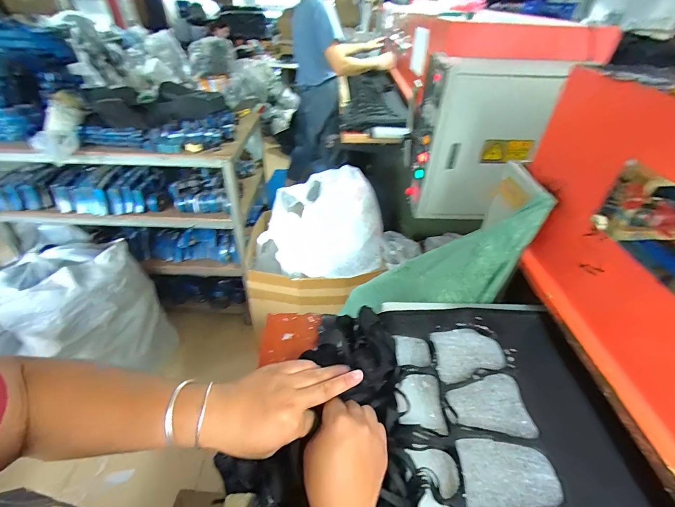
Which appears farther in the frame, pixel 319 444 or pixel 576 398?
pixel 576 398

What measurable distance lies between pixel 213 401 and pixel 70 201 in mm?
1342

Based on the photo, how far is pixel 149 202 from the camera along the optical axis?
52.72 inches

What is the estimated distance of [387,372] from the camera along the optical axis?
518 millimetres

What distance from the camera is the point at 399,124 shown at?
4.678 ft

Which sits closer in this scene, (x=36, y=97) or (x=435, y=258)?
(x=435, y=258)

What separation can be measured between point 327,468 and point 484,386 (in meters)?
0.327

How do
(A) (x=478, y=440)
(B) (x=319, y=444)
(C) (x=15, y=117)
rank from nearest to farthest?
(B) (x=319, y=444) < (A) (x=478, y=440) < (C) (x=15, y=117)

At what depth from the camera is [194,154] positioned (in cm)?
120.8

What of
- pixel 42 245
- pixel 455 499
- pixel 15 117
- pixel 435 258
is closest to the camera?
pixel 455 499

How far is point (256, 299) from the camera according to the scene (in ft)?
4.969

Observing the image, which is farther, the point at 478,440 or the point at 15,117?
the point at 15,117

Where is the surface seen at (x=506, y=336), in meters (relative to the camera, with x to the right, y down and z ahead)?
(0.299, 0.147, 0.576)

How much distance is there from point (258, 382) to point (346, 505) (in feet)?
0.452

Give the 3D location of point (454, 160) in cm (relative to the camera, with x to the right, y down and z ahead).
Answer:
(37.9, -30.0, 105.2)

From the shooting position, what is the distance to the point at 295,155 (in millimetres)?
2098

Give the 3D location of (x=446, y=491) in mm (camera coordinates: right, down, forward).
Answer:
(134, 294, 402)

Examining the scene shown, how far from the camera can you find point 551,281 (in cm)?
57.7

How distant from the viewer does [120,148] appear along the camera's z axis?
1152 mm

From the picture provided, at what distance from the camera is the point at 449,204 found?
45.70 inches

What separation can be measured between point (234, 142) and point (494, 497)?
4.378 feet

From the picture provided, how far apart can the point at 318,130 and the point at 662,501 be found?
181.1 cm

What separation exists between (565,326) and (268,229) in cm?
121.7
